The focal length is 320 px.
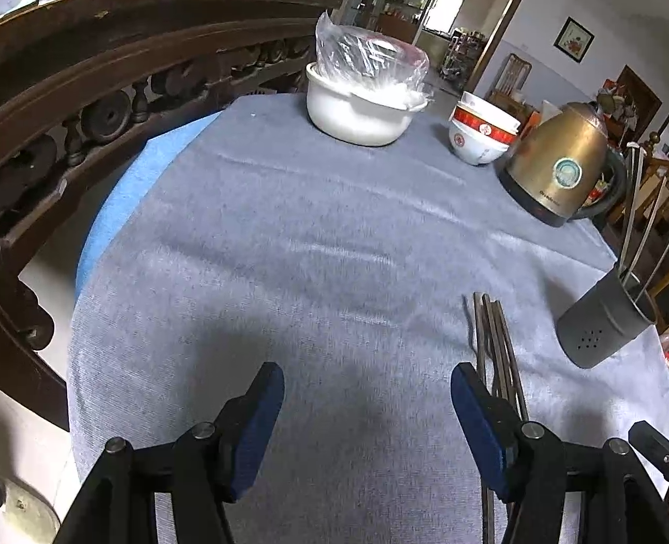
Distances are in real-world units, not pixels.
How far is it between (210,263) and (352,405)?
150 mm

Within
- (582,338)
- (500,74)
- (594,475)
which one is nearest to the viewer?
(594,475)

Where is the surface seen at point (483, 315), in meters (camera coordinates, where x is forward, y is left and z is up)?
(0.272, -0.139, -0.040)

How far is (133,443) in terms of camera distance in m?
0.14

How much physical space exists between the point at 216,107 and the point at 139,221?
11.79 inches

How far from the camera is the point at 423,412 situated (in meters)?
0.20

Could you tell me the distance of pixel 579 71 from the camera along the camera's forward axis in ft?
9.31

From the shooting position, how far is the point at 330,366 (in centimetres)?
20.9

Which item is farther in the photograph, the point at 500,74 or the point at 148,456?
the point at 500,74

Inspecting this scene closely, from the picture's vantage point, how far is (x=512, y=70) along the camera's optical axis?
10.539 feet

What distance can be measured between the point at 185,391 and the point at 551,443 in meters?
0.19

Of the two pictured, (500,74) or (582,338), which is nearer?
(582,338)

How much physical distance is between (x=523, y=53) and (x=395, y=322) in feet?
15.90

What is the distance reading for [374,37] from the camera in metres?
0.33

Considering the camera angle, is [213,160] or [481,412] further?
[213,160]

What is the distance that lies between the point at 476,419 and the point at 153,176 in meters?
0.34

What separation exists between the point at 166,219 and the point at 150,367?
0.14 m

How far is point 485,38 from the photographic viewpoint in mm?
3321

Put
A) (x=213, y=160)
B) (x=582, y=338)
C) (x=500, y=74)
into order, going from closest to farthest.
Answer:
(x=582, y=338), (x=213, y=160), (x=500, y=74)

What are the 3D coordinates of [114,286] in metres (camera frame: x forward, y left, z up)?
(0.200, 0.168, -0.009)

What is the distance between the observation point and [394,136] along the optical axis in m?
0.43

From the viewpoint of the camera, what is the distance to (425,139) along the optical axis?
52.9 centimetres

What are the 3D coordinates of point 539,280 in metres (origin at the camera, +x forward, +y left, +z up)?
(0.345, -0.260, -0.008)
